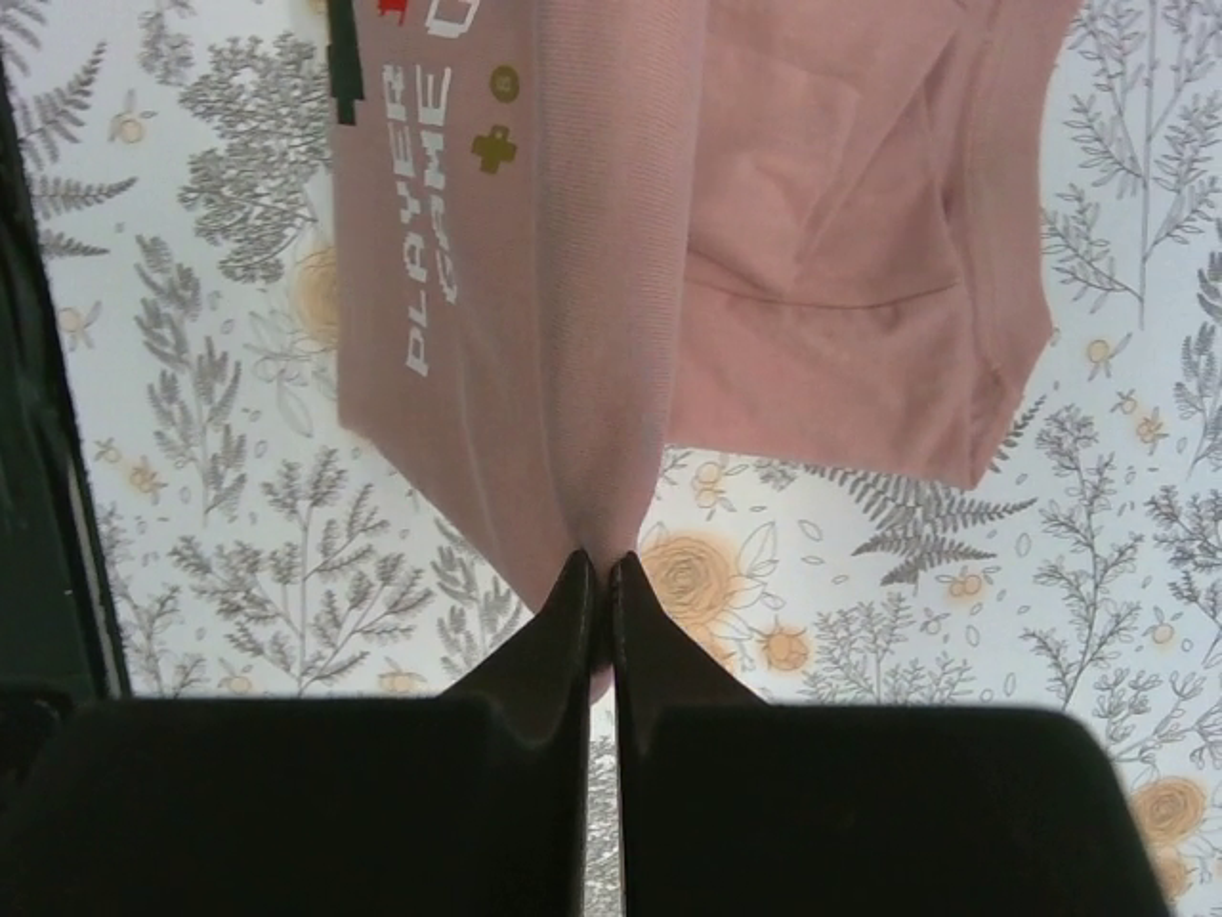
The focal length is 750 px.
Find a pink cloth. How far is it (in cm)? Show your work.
Position in the image: (753, 237)
Edges: (342, 303), (1043, 303)
Size in pixels = 1043 - 342 = 701 px
Real size ~ 26.0 cm
Depth = focal length * real size / size in pixels = 750 * 26.0 / 701 = 27.8 cm
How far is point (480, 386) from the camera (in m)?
0.176
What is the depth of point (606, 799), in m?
0.049
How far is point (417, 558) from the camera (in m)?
0.306
